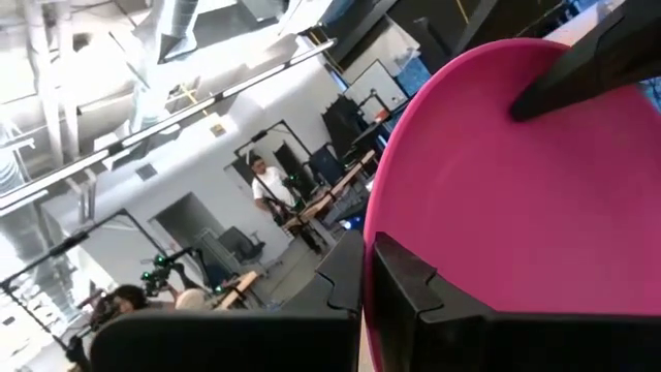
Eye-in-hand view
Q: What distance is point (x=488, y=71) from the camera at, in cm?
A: 13.9
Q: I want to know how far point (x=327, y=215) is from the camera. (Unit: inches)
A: 146.9
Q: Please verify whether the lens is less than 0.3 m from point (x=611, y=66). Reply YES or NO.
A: YES.
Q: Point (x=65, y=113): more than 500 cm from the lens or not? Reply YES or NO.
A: NO.
